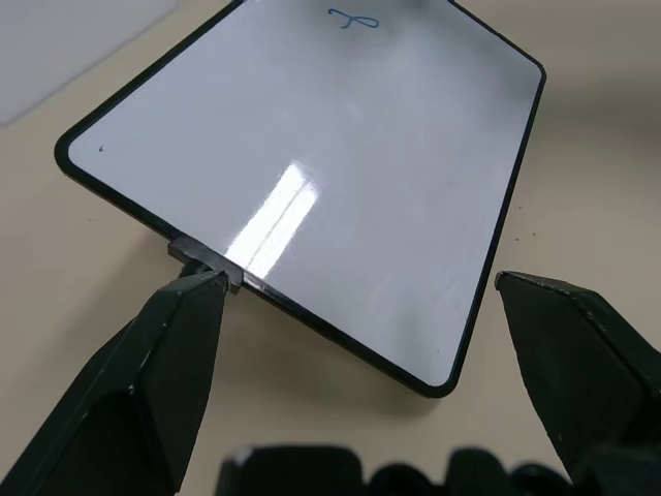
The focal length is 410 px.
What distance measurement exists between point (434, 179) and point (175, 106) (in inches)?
5.53

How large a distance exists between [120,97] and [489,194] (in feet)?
0.661

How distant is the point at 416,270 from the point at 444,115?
0.373 feet

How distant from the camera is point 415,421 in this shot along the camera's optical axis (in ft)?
0.602

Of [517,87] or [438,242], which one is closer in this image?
[438,242]

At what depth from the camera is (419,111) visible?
0.250 m

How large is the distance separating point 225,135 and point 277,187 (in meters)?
0.034

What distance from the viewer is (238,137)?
0.190 metres

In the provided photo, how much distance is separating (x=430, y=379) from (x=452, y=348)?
0.067ft

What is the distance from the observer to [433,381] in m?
0.184

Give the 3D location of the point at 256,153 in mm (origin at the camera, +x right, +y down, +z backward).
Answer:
(-35, -46, -191)

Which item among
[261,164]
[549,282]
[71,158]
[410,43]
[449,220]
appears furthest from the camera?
[410,43]

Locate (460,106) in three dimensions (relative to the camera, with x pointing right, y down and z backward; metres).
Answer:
(0.085, -0.095, -0.267)

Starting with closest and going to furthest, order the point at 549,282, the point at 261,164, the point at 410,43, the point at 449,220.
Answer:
1. the point at 549,282
2. the point at 261,164
3. the point at 449,220
4. the point at 410,43

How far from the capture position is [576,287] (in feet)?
0.263

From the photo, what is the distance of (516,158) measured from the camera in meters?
0.269

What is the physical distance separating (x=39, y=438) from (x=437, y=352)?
0.537 ft

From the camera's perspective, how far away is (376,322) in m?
0.185

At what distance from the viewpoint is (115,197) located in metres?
0.156

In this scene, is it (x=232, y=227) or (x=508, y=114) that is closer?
(x=232, y=227)

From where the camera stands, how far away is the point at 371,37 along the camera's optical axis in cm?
25.9

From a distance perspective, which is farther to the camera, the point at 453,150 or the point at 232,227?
the point at 453,150

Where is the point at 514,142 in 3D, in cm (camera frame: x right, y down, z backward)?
(12.4, -7.4, -27.4)
